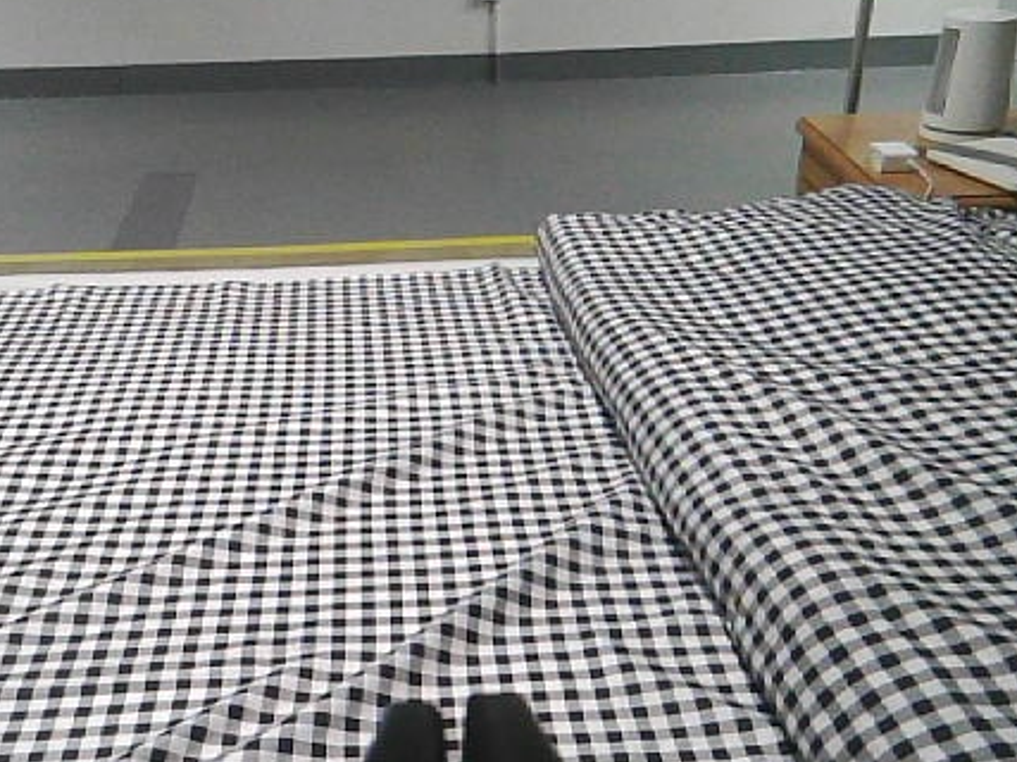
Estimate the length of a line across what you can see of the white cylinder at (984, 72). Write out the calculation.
True size: about 11.3 cm
Endpoints: (936, 65), (1011, 76)
Size in the image = sqrt((1011 - 936)^2 + (76 - 65)^2) = 76 px
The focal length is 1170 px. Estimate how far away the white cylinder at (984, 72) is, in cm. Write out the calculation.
Distance = focal length * true size / size in the image = 1170 * 11.3 / 76 = 174.0 cm
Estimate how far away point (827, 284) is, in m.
1.175
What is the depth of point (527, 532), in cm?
95.5
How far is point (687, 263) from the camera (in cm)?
127.0
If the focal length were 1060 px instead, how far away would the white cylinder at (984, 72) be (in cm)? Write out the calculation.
Distance = focal length * true size / size in the image = 1060 * 11.3 / 76 = 157.6 cm
